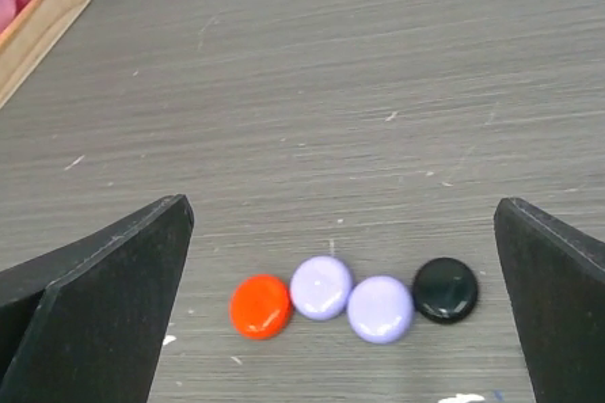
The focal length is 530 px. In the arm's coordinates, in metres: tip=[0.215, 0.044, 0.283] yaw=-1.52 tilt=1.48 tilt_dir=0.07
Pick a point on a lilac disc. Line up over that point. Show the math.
Lilac disc: at (380, 301)
Spot straight below the gripper: (436, 388)
Offset right in the image ≈ -0.034 m
Offset up in the image ≈ 0.057 m
Image right, in the arm's axes = (cos(yaw), sin(yaw)) = (cos(-1.52), sin(-1.52)) = (0.051, -0.999)
Image up, in the arm's axes = (-sin(yaw), cos(yaw)) = (0.999, 0.051)
Move = offset right × image right + offset up × image up = -0.034 × (0.051, -0.999) + 0.057 × (0.999, 0.051) = (0.055, 0.037) m
New position = tip + move = (0.215, 0.044) + (0.055, 0.037) = (0.270, 0.081) m
Length of the move = √(0.055² + 0.037²) = 0.066 m
Lined up before moving (within 0.02 m)? 0.066 ≥ 0.02, so no
